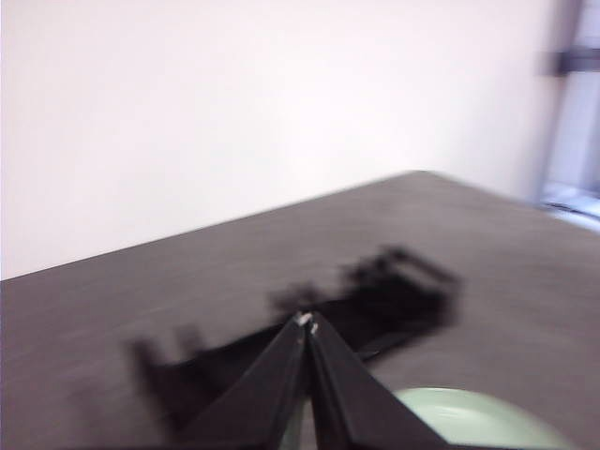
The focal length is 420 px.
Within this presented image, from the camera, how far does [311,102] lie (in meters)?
0.861

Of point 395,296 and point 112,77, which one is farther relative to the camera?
point 112,77

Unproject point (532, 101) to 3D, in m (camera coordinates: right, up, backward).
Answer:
(0.607, 0.334, -1.153)

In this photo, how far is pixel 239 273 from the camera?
68.0cm

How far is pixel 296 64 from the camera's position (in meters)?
0.810

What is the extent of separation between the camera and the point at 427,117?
102.2 centimetres

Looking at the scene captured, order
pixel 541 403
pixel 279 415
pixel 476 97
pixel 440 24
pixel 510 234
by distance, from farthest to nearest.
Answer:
pixel 476 97
pixel 440 24
pixel 510 234
pixel 541 403
pixel 279 415

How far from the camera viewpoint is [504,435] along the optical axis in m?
0.428

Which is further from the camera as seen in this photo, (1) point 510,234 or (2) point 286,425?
(1) point 510,234

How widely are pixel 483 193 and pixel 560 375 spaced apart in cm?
52.8

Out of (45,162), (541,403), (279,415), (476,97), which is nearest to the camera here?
(279,415)

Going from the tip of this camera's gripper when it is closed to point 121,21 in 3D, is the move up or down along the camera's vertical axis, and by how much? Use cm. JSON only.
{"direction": "up", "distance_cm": 33.3}

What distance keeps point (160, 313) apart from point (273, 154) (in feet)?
1.340

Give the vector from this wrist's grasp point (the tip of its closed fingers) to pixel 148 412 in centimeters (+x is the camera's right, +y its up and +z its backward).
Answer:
(-16.3, -16.1, -31.3)

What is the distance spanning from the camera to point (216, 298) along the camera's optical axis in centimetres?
61.6

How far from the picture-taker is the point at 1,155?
24.69 inches

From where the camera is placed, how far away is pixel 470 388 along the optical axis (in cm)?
50.3

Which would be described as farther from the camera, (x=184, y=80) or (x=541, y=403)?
(x=184, y=80)

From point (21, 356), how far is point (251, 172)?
1.616 ft

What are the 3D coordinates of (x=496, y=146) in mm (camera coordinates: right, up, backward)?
(514, 215, -1163)

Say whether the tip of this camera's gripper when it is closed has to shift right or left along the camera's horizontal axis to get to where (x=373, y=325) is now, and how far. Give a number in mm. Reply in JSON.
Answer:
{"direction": "right", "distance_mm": 89}

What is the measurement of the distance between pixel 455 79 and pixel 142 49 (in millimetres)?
701

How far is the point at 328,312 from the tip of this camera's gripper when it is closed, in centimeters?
45.5

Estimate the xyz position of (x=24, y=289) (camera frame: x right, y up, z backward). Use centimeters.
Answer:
(-40.7, -9.2, -61.7)

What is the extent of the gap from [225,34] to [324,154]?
32.0 cm

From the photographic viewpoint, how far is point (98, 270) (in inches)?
26.35

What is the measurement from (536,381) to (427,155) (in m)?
0.660
